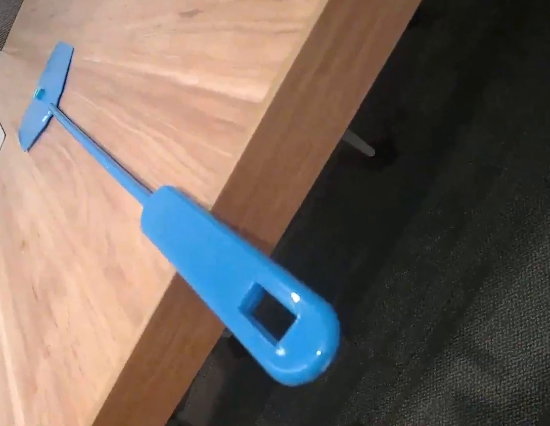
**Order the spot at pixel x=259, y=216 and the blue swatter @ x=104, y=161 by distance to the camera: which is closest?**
The spot at pixel x=259, y=216

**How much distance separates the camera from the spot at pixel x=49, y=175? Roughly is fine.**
~35cm

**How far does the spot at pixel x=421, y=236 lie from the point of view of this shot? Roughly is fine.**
~99cm

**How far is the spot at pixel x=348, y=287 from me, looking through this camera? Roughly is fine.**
~106cm

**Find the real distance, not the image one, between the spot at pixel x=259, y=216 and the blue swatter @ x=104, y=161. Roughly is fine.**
~12cm

